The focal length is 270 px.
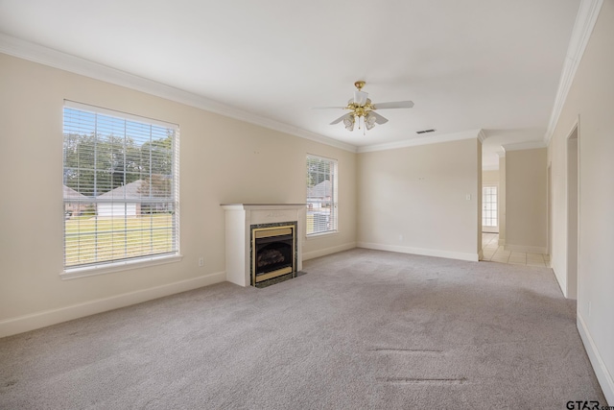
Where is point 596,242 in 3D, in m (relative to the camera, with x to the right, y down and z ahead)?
(2.12, 0.27, 2.00)

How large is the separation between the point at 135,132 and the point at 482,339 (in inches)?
170

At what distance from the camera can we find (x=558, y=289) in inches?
150

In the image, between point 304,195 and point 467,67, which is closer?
point 467,67

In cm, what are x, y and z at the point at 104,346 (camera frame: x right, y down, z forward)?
(-173, 120, 233)

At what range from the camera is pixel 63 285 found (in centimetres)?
281

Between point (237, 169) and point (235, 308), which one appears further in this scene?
point (237, 169)

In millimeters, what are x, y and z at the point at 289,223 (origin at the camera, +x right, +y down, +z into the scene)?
(-304, 312, 4684)

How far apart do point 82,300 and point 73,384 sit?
1366 millimetres

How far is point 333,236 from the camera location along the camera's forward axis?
6520 mm

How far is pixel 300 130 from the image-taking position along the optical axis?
218 inches

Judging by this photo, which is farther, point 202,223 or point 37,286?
point 202,223

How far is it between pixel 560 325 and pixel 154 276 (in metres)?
4.51

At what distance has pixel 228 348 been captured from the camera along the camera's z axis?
2312 mm

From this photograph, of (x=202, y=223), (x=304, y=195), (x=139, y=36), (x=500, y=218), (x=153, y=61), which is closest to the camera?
(x=139, y=36)

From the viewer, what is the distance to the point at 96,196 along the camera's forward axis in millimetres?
3039

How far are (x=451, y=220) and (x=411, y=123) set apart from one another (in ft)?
7.64

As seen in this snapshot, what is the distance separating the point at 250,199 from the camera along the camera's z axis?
4680mm

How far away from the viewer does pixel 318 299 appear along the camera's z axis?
3.47 metres

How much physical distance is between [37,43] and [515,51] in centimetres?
454

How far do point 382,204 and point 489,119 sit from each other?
9.41ft

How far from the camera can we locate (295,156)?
5.55 m

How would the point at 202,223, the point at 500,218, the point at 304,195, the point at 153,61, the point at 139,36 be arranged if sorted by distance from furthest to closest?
the point at 500,218 → the point at 304,195 → the point at 202,223 → the point at 153,61 → the point at 139,36
